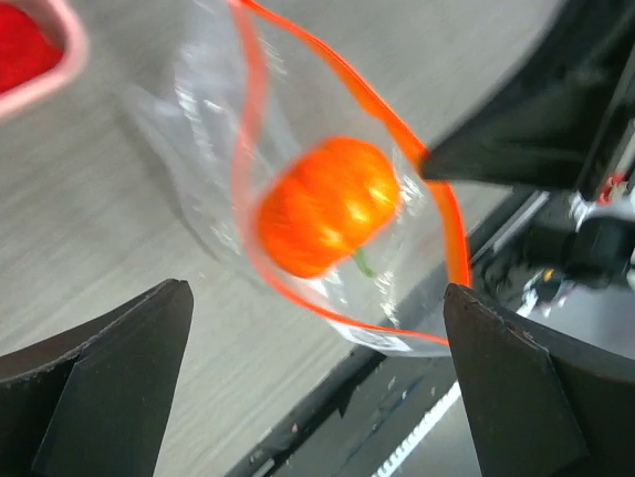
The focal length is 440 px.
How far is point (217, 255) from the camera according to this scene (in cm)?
40.1

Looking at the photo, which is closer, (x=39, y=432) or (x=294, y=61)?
(x=39, y=432)

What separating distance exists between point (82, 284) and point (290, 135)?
0.737 ft

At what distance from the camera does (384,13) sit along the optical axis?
1.495 feet

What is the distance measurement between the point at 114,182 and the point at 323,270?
0.22 metres

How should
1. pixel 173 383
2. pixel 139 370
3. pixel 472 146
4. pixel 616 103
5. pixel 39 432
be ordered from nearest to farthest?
pixel 39 432 → pixel 139 370 → pixel 173 383 → pixel 616 103 → pixel 472 146

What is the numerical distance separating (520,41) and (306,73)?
12.67 inches

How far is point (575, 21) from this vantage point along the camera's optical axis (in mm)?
185

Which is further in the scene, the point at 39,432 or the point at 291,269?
the point at 291,269

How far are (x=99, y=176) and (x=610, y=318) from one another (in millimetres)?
786

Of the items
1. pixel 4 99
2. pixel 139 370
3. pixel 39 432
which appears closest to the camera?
pixel 39 432

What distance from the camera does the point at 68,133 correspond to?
33.6 centimetres

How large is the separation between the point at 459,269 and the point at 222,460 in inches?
12.55

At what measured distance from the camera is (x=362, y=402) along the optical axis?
1.626ft

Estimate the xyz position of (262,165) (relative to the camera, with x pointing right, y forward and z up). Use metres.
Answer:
(-0.052, 0.411, 0.069)

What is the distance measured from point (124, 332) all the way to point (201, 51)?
338mm

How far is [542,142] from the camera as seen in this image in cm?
21.3

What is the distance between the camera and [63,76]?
0.854 feet

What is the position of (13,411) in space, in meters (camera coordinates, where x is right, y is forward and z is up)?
(-0.044, 0.064, -0.025)

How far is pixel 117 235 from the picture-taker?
1.182 ft

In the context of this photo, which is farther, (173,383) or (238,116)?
(238,116)

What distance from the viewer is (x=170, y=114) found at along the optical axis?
1.212 ft

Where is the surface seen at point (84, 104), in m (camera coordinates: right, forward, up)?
(-0.182, 0.339, 0.105)
